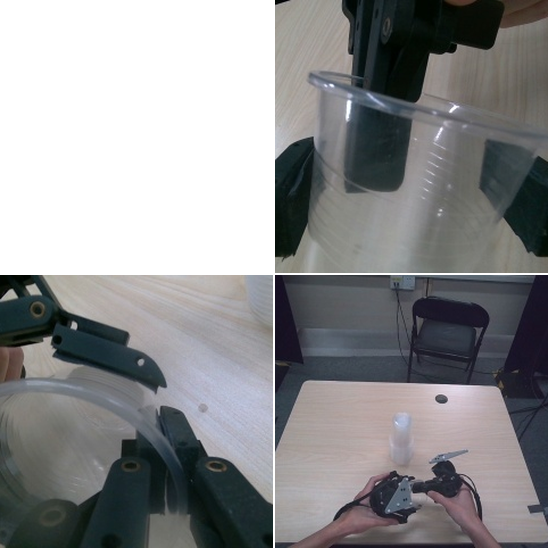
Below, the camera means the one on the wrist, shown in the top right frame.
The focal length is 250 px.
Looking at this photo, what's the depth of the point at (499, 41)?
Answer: 23.3cm.
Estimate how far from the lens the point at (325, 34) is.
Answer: 33.1cm.
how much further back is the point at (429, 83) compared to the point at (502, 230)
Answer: 7.9cm.
